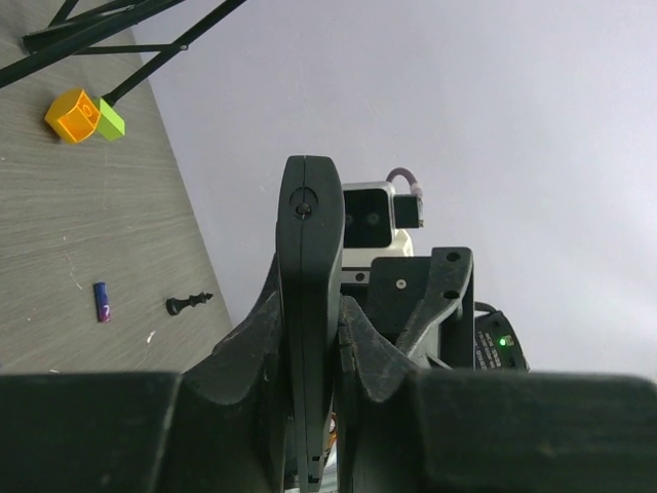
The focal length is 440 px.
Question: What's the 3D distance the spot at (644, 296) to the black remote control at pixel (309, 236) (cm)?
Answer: 97.5 centimetres

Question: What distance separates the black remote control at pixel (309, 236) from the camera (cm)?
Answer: 8.8 centimetres

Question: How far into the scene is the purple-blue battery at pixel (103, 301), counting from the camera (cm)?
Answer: 46.3 centimetres

